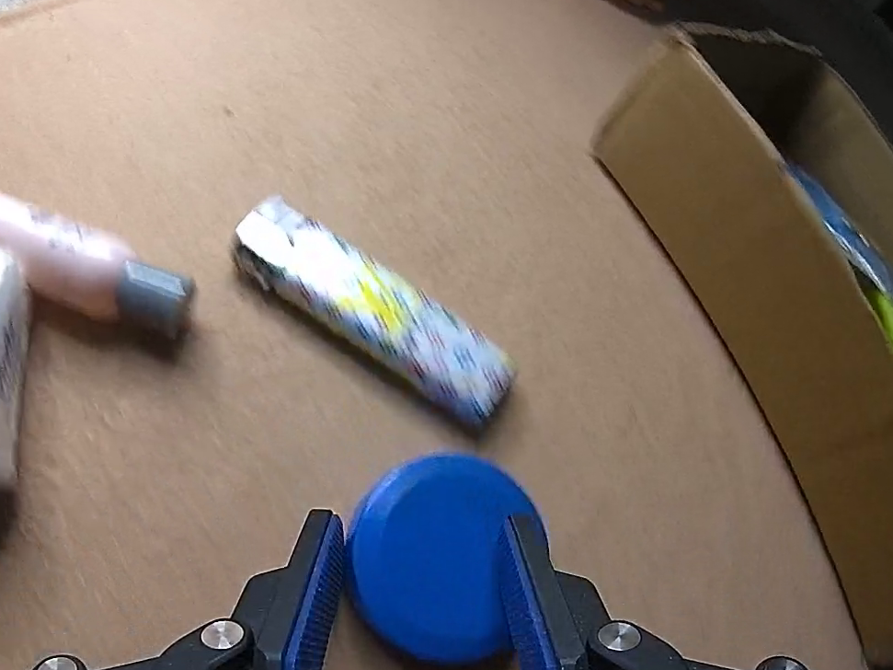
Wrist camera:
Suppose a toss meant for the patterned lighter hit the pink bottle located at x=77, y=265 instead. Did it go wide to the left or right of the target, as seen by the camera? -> Left.
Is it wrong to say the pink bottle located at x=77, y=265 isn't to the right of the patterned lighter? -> No.
